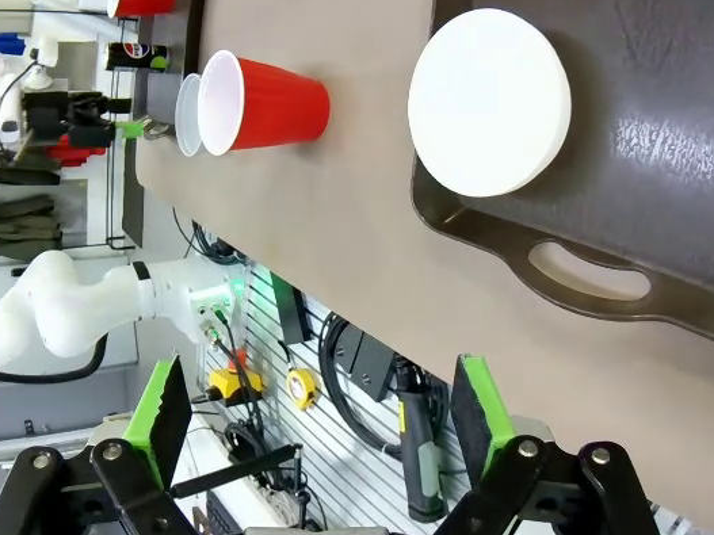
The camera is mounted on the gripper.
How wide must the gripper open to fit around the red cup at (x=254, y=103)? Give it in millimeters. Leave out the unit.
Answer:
77
